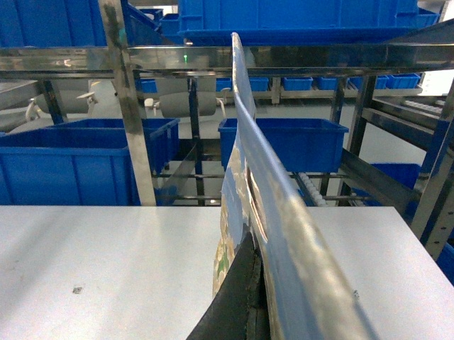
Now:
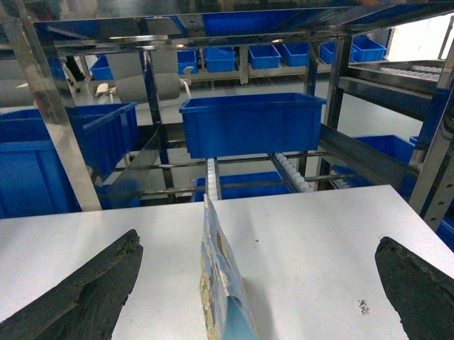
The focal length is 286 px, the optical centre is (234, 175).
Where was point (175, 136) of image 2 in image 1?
[209, 150]
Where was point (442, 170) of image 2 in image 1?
[442, 198]
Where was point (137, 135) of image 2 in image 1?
[178, 147]
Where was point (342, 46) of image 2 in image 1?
[368, 80]
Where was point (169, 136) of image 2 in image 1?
[204, 149]
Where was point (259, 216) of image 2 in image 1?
hidden
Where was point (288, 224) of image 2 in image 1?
hidden
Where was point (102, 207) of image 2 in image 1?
[156, 204]
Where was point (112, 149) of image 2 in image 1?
[159, 158]
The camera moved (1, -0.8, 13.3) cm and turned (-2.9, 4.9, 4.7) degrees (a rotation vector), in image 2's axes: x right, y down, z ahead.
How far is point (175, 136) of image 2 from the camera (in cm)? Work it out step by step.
Match in image 1: (209, 150)
Lens distortion: small
With the camera's turn undone = (209, 150) rotated by (2.9, -4.9, -4.7) degrees = (181, 138)
Shift in x = 181 - 175 = 6 px, too small to triangulate
Depth ~ 123.4 cm
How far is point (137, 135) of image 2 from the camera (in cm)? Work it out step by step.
Match in image 1: (178, 147)
Lens distortion: small
With the camera's turn undone = (178, 147) rotated by (2.9, -4.9, -4.7) degrees = (149, 137)
Shift in x = 149 - 137 = 12 px
Pixels from centre = 149 - 234 = -85 px
Depth = (focal length * move right - pixels from centre * move ahead) / shift = (286 * 1 - (-85) * 13.3) / 12 = (286 - (-1130.5)) / 12 = 1416.5 / 12 = 118.0 cm
